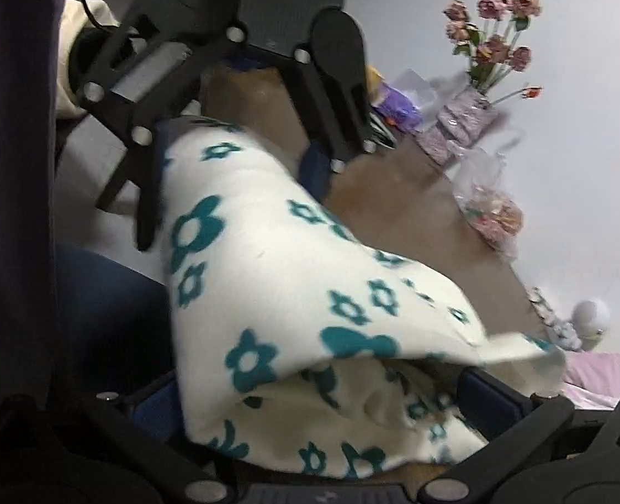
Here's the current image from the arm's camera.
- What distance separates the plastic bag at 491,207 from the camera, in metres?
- 0.806 metres
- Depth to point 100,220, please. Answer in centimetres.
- 112.6 centimetres
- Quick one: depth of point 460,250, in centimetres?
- 58.8 centimetres
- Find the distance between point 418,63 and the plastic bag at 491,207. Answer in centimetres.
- 94.3 centimetres
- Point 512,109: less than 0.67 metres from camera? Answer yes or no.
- no
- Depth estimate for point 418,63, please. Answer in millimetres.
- 1480 millimetres
